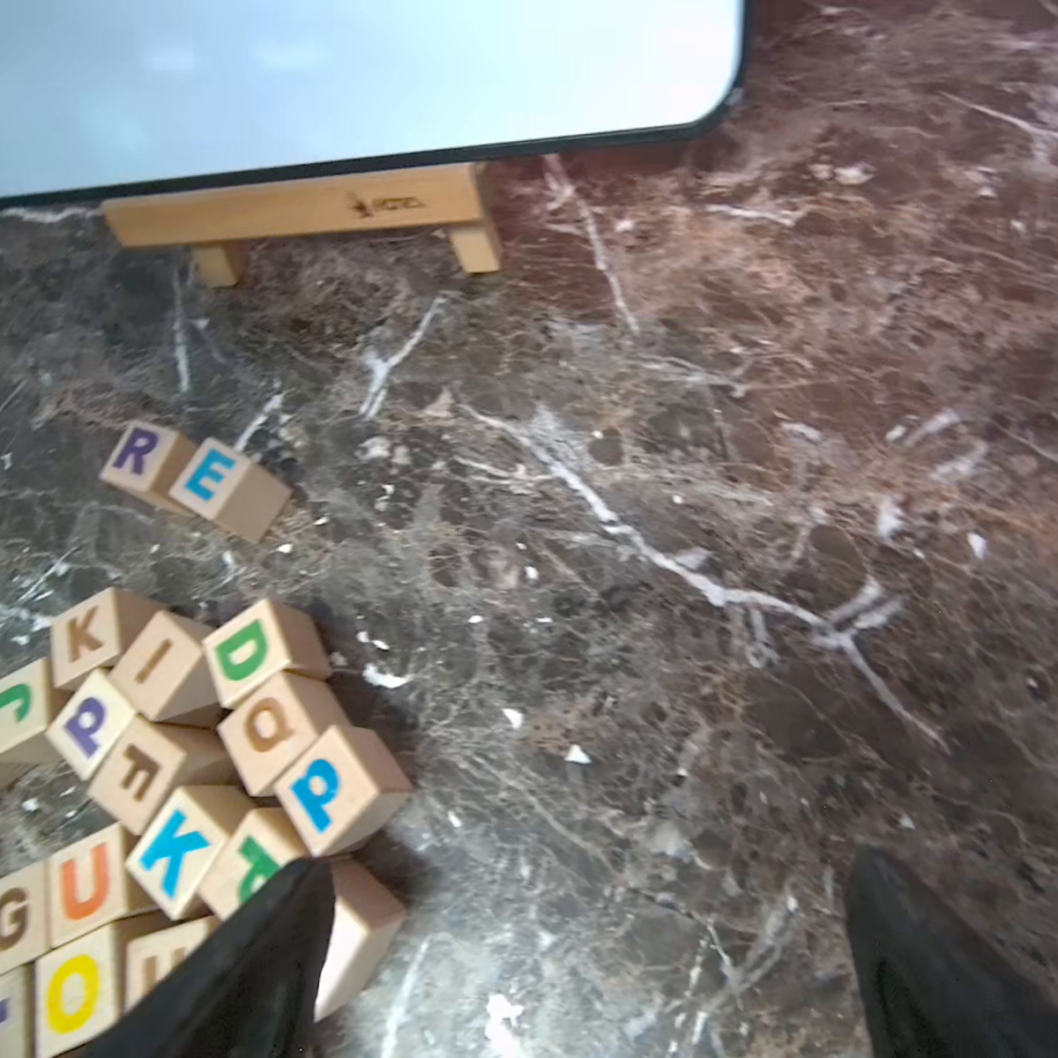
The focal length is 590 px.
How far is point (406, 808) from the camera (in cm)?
22.5
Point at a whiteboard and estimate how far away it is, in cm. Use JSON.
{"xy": [49, 97], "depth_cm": 27.1}
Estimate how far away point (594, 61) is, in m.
0.23
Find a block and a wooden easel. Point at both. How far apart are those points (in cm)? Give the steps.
Block: pixel (290, 711), depth ≈ 21.4 cm
Wooden easel: pixel (213, 222), depth ≈ 27.9 cm
Offset across the image ≈ 20.9 cm
Depth offset = 27.9 - 21.4 = 6.5 cm
Distance = √(offset across the image² + depth offset²) = √(20.9² + 6.5²) = 21.9 cm
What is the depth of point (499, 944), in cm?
20.5
